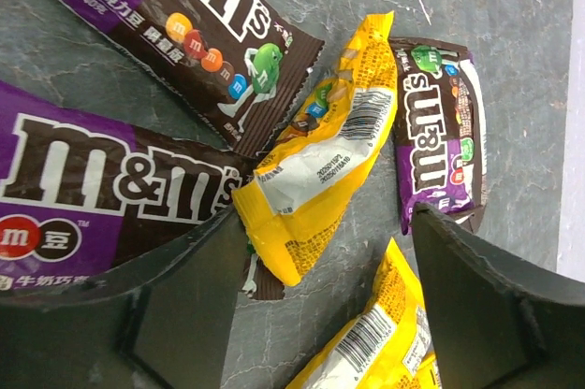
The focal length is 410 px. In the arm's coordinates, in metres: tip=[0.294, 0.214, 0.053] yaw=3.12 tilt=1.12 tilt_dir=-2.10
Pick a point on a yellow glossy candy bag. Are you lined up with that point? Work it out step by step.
Yellow glossy candy bag: at (292, 202)
Spot straight below the gripper: (328, 211)
Offset right in the image ≈ -0.015 m
Offset up in the image ≈ 0.004 m
Image right, in the arm's axes = (cos(yaw), sin(yaw)) = (cos(3.12), sin(3.12)) = (-1.000, 0.022)
Image up, in the arm's axes = (-sin(yaw), cos(yaw)) = (-0.022, -1.000)
Move = offset right * image right + offset up * image up = -0.015 * (-1.000, 0.022) + 0.004 * (-0.022, -1.000) = (0.015, -0.004) m
Target = tip + move = (0.294, 0.214) + (0.015, -0.004) = (0.309, 0.210) m
Length of the move = sqrt(0.015^2 + (-0.004)^2) = 0.016 m
Lined up (within 0.02 m)? 0.016 < 0.02, so yes
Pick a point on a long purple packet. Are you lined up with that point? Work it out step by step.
Long purple packet: at (71, 188)
Spot straight below the gripper: (328, 211)
Offset right in the image ≈ -0.077 m
Offset up in the image ≈ 0.010 m
Image right, in the arm's axes = (cos(yaw), sin(yaw)) = (cos(3.12), sin(3.12)) = (-1.000, 0.022)
Image up, in the arm's axes = (-sin(yaw), cos(yaw)) = (-0.022, -1.000)
Move = offset right * image right + offset up * image up = -0.077 * (-1.000, 0.022) + 0.010 * (-0.022, -1.000) = (0.077, -0.012) m
Target = tip + move = (0.294, 0.214) + (0.077, -0.012) = (0.371, 0.202) m
Length of the move = sqrt(0.077^2 + (-0.012)^2) = 0.078 m
Lined up (within 0.02 m)? 0.078 >= 0.02, so no
